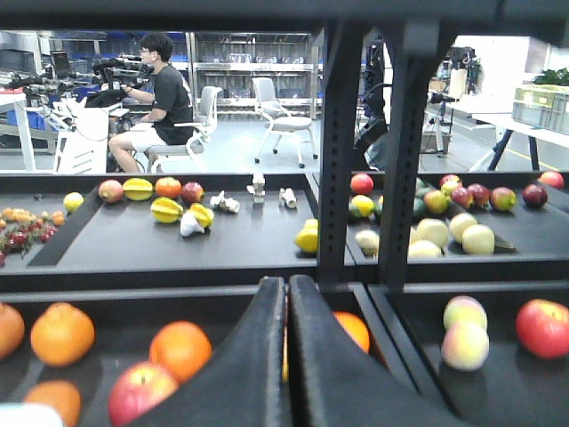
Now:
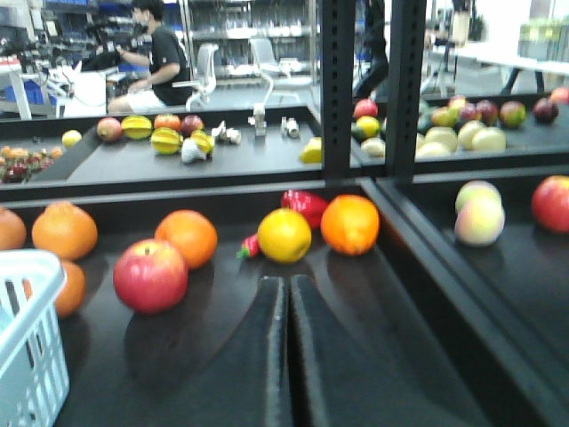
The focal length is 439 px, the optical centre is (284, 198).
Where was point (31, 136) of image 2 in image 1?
[33, 192]
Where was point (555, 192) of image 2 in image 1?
[538, 318]
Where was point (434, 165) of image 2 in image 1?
[425, 269]
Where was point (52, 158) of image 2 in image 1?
[52, 223]
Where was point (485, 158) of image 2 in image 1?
[474, 263]
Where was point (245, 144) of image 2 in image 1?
[243, 213]
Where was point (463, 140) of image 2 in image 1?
[454, 231]
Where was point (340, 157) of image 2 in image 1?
[334, 263]
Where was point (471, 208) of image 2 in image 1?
[458, 332]
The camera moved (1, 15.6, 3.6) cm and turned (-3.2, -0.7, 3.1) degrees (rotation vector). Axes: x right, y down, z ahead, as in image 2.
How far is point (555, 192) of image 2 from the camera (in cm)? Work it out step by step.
Match in image 1: (538, 318)
Lens distortion: small
With the camera's turn undone = (538, 318) rotated by (3.2, 0.7, -3.1) degrees = (547, 279)
Parallax in y = 279 - 192 = 87 px
Pixels from centre = 279 - 198 = 81 px
Depth = (focal length · move down - pixels from centre · move ahead) / parallax = (439 · 15.6 - 81 · 3.6) / 87 = (6848.4 - 291.6) / 87 = 6556.8 / 87 = 75.4 cm
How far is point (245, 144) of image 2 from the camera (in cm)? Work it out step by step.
Match in image 1: (243, 213)
Lens distortion: small
With the camera's turn undone = (243, 213) rotated by (3.2, 0.7, -3.1) degrees = (249, 191)
Parallax in y = 191 - 144 = 47 px
Pixels from centre = 191 - 198 = -7 px
Depth = (focal length · move down - pixels from centre · move ahead) / parallax = (439 · 15.6 - (-7) · 3.6) / 47 = (6848.4 - (-25.2)) / 47 = 6873.6 / 47 = 146.2 cm
